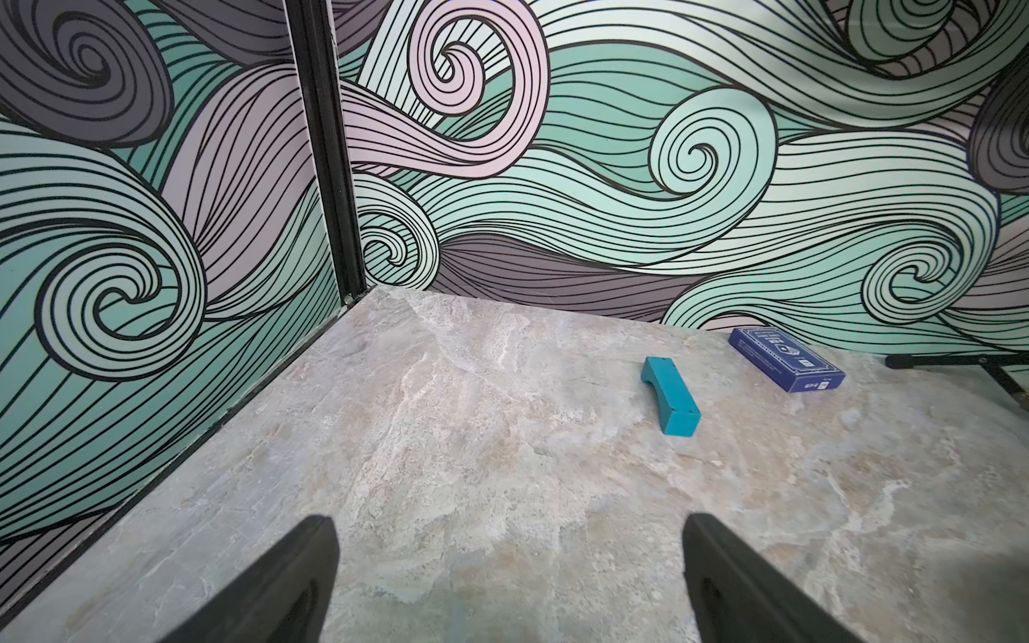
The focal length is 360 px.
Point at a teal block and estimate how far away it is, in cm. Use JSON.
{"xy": [677, 407], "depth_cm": 29.9}
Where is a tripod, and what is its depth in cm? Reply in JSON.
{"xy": [898, 363], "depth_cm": 40.7}
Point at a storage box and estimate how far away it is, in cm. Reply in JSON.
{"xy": [777, 353], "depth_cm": 38.4}
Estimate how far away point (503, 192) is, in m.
0.459
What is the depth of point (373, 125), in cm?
44.5
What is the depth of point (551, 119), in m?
0.415
